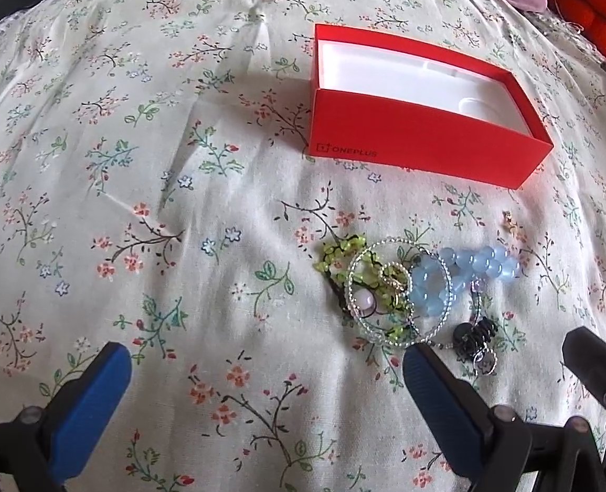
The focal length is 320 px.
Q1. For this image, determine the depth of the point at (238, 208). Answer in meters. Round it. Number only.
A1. 0.19

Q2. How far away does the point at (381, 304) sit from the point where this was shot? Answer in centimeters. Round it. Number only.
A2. 17

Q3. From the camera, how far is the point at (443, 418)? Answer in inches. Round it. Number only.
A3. 3

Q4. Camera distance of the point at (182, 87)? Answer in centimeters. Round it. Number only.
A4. 23

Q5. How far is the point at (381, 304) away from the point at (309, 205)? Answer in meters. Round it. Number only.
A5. 0.07

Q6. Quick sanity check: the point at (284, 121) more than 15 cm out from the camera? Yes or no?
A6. yes

